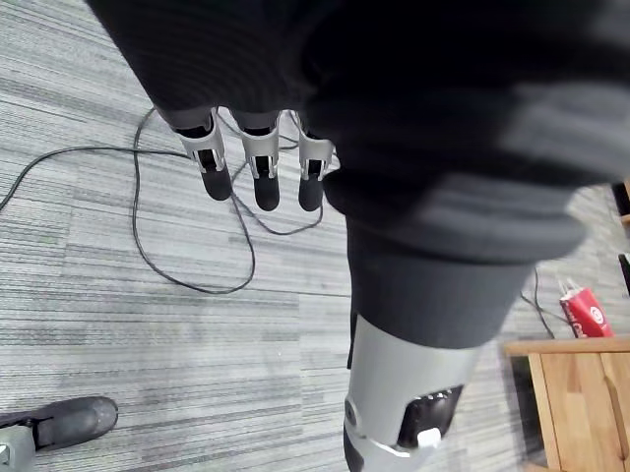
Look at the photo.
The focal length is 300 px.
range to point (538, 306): 130.7 centimetres
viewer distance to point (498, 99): 4.7 centimetres
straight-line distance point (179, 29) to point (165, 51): 1.0 centimetres
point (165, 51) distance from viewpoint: 7.1 centimetres
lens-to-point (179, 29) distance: 6.4 centimetres
